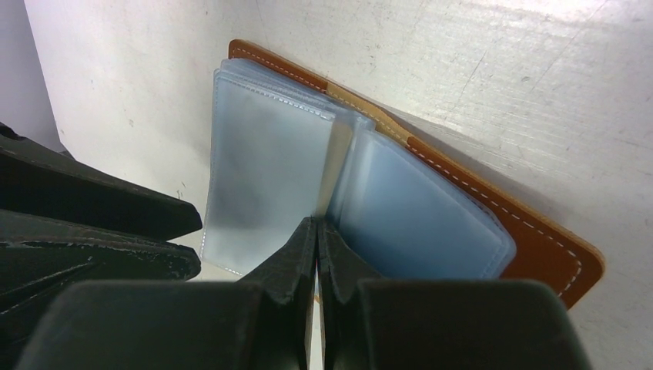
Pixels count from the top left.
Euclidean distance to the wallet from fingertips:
35 mm
